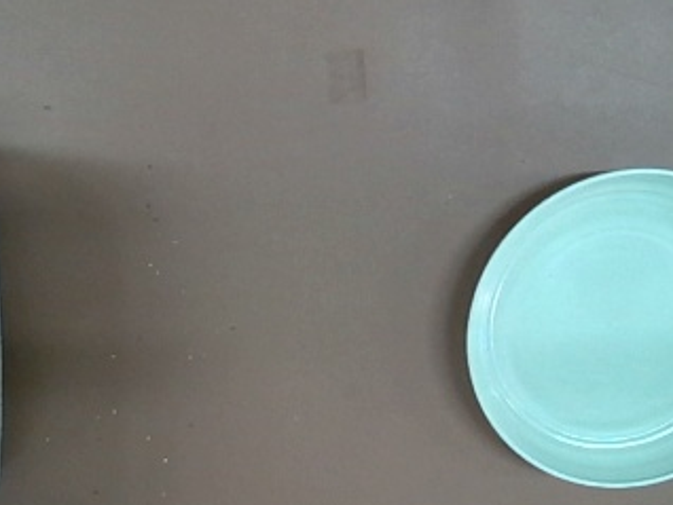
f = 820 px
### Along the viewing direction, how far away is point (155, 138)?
19.1 inches

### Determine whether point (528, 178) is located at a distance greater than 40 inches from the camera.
no

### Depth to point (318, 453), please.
20.7 inches

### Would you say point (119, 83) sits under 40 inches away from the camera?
yes

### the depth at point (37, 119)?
18.8 inches

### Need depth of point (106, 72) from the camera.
18.8 inches

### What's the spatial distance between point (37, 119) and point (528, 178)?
11.7 inches

